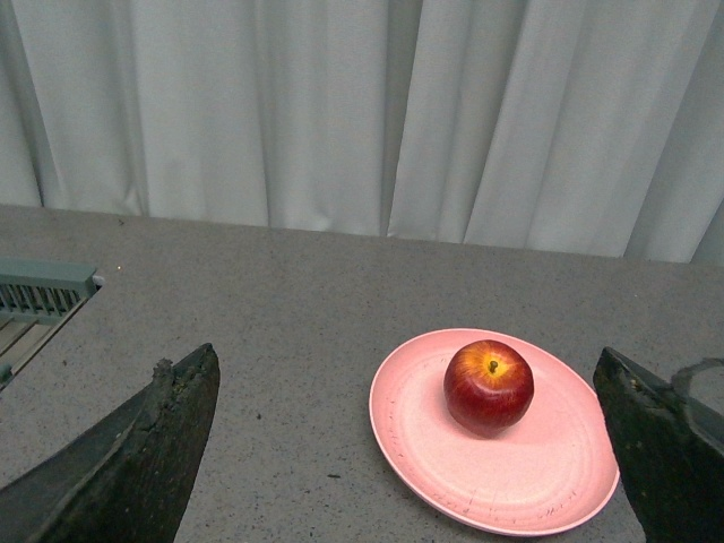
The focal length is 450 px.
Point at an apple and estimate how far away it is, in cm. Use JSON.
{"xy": [489, 378], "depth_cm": 39.5}
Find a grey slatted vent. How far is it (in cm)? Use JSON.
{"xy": [41, 293], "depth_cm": 60.7}
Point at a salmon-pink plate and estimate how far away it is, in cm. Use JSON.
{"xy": [536, 480], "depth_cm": 38.6}
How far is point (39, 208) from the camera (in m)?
0.768
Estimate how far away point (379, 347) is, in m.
0.523
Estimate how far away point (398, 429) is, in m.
0.417
